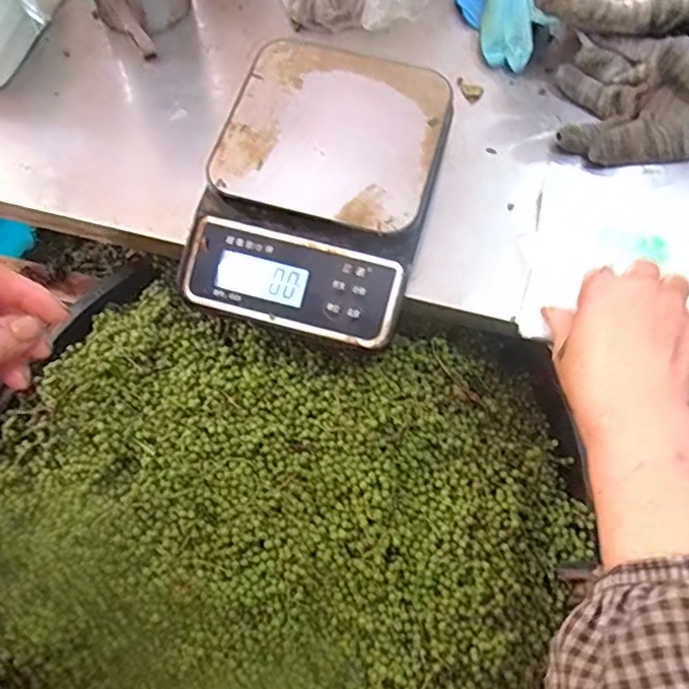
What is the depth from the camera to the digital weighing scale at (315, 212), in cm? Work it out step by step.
Edge pixels: (357, 53), (283, 329)
Physical size across the view ≈ 20.5 cm
Size in pixels = √((357 − 283)² + (329 − 53)²) = 286 px
Focal length ≈ 570 px
Depth = focal length × physical size / size in pixels = 570 × 20.5 / 286 = 40.9 cm
